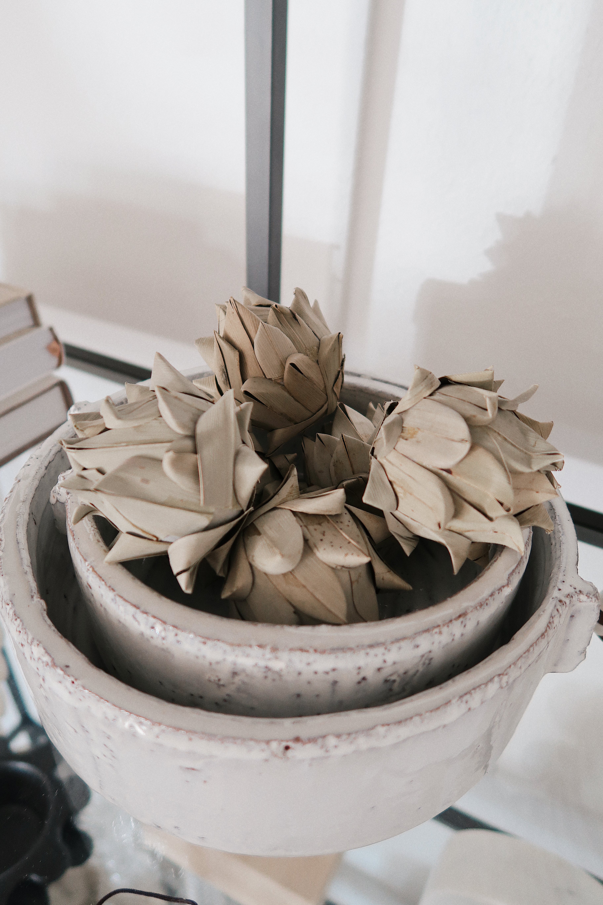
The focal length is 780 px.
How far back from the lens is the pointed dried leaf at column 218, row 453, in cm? 33.9 cm.
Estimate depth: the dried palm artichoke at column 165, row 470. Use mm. 331 mm.
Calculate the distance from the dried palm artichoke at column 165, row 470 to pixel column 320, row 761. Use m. 0.139 m.
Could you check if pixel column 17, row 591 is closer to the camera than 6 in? No.
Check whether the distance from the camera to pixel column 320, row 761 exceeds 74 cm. No.
